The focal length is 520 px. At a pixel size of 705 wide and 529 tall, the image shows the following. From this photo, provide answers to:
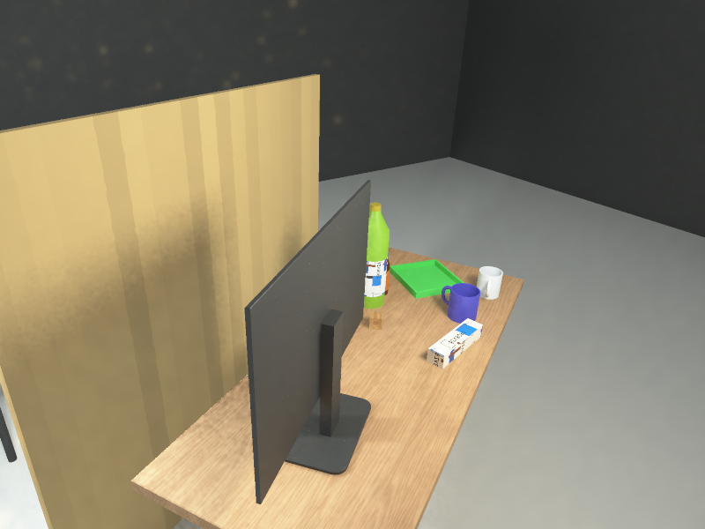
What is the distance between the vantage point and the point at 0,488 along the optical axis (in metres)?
1.761

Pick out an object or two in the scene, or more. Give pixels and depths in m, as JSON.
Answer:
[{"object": "cube", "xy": [375, 320], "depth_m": 1.439}, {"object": "monitor", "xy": [308, 351], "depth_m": 0.919}, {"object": "tray", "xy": [424, 278], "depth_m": 1.731}, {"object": "mug", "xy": [462, 304], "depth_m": 1.470}]

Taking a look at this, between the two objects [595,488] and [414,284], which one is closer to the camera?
[414,284]

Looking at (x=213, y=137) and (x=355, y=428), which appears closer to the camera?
(x=355, y=428)

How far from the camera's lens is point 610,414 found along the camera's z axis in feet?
7.246

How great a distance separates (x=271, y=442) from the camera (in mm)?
813

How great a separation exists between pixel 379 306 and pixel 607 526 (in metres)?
1.075

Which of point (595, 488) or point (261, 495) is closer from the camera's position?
point (261, 495)

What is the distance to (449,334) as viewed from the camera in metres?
1.373

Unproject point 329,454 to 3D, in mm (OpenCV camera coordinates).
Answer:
(-46, 375, 1032)

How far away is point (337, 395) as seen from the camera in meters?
1.064

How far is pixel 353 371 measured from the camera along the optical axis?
4.207 feet

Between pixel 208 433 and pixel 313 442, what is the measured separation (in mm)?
220

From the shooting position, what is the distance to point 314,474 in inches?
39.31

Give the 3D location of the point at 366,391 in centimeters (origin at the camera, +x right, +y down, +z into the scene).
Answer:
(3.2, 29.6, 121.7)

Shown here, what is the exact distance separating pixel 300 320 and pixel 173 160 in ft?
2.189

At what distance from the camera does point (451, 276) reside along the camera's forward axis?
1.728 meters

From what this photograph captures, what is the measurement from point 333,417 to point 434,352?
1.156ft
